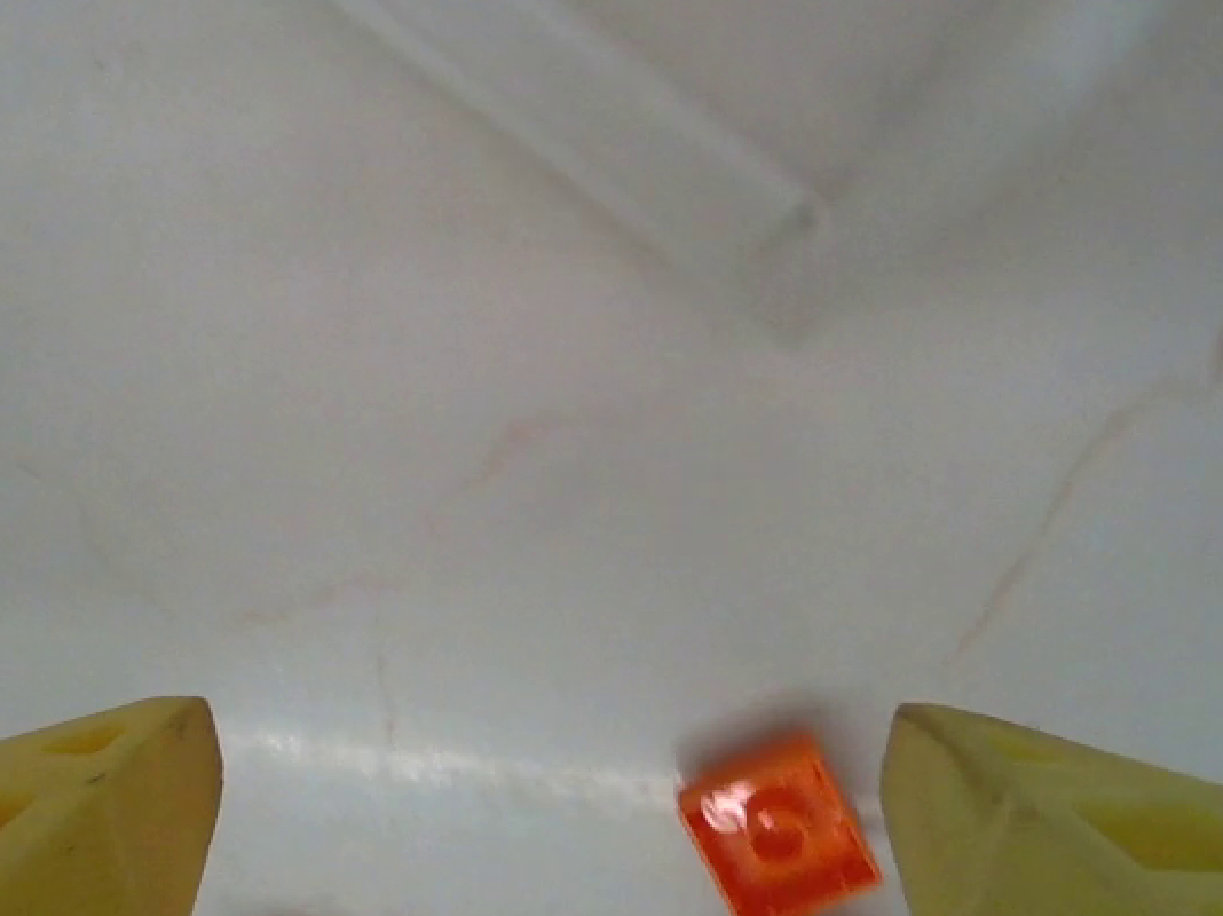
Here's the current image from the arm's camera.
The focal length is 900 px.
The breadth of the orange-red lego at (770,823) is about 1.2 inches.
